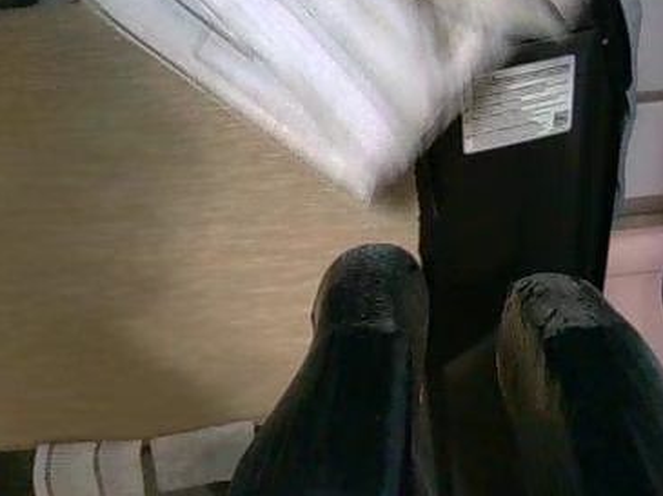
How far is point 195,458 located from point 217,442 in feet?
0.070

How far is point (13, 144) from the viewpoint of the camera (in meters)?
0.398

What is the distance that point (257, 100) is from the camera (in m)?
0.355

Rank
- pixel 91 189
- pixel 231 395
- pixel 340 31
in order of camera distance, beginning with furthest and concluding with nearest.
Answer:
pixel 231 395, pixel 91 189, pixel 340 31

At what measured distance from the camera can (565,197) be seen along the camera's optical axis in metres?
0.426

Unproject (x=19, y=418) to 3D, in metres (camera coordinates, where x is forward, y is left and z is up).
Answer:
(0.517, 0.209, -0.115)

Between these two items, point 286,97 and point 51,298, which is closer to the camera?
point 286,97

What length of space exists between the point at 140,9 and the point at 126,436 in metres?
0.298

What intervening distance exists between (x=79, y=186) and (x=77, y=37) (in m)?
0.083

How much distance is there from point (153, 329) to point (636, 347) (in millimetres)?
419

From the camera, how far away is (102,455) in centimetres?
52.3

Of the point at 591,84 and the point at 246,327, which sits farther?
the point at 246,327

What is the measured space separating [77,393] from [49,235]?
12.6 cm

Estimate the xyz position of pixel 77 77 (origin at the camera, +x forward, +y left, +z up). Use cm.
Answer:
(37.5, 12.6, 8.5)

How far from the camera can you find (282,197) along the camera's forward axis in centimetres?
40.7

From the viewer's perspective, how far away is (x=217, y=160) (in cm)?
39.5

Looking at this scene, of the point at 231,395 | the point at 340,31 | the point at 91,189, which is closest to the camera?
the point at 340,31

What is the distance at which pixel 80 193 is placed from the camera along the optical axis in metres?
0.411

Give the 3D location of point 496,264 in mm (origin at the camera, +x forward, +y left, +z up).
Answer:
(447, -102, -10)

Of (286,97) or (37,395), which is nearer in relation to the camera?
(286,97)

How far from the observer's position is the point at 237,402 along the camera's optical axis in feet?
1.644

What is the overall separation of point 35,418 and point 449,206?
31.6 cm

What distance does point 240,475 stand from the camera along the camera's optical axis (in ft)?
0.215
